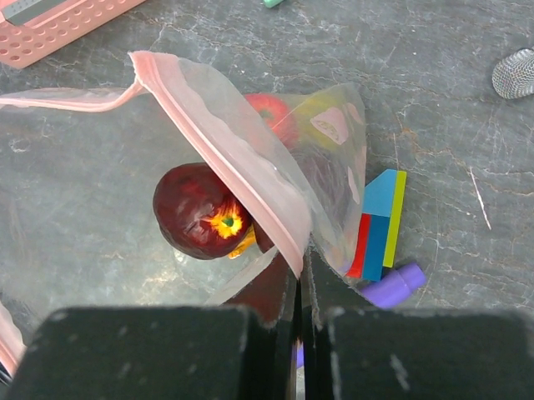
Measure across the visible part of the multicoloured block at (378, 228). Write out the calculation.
Actual size ≈ 11.2 cm
Edge pixels: (367, 280), (392, 169)
Size in pixels = sqrt((392 - 367)^2 + (280 - 169)^2) = 114 px
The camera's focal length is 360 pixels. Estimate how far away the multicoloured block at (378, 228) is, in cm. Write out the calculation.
Depth = focal length * actual size / size in pixels = 360 * 11.2 / 114 = 35.4 cm
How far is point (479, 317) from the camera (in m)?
0.034
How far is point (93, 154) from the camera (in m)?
0.405
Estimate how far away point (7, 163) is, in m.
0.408
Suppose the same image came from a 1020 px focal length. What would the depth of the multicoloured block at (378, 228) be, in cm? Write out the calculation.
Depth = focal length * actual size / size in pixels = 1020 * 11.2 / 114 = 100.2 cm
